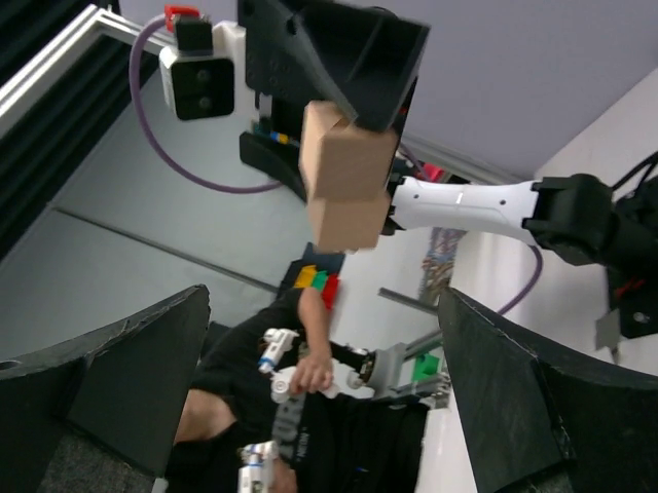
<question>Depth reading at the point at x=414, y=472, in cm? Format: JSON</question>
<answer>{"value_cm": 96.4}</answer>
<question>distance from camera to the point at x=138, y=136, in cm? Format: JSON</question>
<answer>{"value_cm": 261.1}</answer>
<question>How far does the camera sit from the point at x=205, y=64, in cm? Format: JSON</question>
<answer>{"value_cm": 25.3}</answer>
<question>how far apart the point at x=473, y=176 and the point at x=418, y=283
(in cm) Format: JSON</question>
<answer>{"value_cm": 140.4}</answer>
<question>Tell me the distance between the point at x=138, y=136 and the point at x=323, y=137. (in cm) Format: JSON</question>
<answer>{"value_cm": 285.8}</answer>
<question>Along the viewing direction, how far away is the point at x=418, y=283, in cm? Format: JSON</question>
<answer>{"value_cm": 217.0}</answer>
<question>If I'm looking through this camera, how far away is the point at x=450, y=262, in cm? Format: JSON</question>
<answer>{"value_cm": 182.7}</answer>
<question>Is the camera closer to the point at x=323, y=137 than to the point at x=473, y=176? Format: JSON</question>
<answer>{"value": true}</answer>
